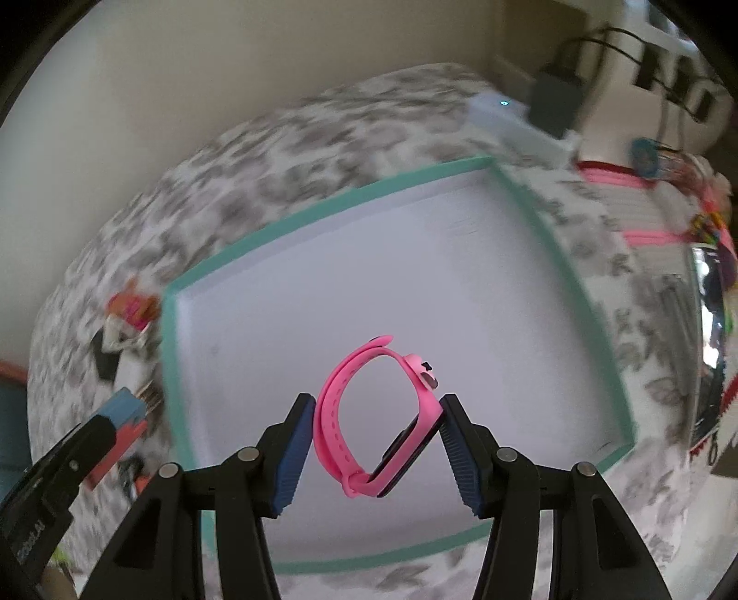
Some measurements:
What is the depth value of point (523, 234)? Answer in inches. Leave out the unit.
7.1
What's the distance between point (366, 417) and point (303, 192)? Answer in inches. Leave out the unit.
7.7
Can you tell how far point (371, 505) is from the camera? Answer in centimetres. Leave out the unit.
15.0
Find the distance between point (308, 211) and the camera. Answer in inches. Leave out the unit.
7.3
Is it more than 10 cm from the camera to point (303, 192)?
yes
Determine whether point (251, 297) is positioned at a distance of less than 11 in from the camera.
yes
